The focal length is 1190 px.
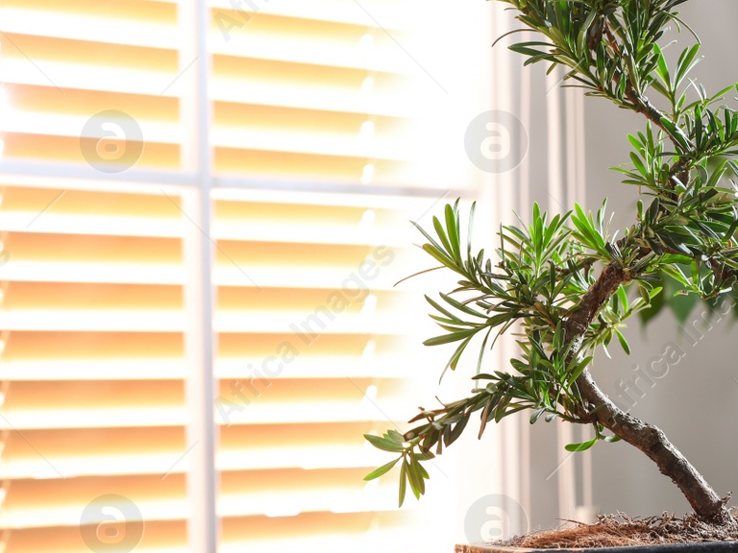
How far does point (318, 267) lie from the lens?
207 centimetres

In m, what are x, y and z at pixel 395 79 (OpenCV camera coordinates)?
(0.05, -0.36, 2.19)

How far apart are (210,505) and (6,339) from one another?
420mm

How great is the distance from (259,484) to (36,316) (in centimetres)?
47

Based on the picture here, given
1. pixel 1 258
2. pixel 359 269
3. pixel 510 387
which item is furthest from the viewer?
pixel 359 269

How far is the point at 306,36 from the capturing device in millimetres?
2112

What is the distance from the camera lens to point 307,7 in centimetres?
211

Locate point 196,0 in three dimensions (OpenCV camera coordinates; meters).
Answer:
(-0.28, -0.45, 1.97)

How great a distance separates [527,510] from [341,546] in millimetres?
332

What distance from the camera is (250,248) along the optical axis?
6.60 ft

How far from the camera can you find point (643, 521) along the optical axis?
0.70 metres

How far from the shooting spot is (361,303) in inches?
82.9

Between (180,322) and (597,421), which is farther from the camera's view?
(180,322)

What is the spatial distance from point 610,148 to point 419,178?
0.35 metres

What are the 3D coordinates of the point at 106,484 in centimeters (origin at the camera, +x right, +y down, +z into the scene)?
(-41, 32, 181)

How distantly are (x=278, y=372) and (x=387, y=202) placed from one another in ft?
1.23

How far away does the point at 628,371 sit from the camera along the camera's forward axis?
2169 mm

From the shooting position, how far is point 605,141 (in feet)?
7.20

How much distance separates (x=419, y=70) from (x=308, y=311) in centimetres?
50

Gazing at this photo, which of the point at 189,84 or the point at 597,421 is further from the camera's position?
the point at 189,84

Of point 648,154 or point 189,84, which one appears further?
point 189,84

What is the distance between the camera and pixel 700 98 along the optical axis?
26.8 inches

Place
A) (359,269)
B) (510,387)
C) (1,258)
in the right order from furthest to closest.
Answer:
(359,269)
(1,258)
(510,387)
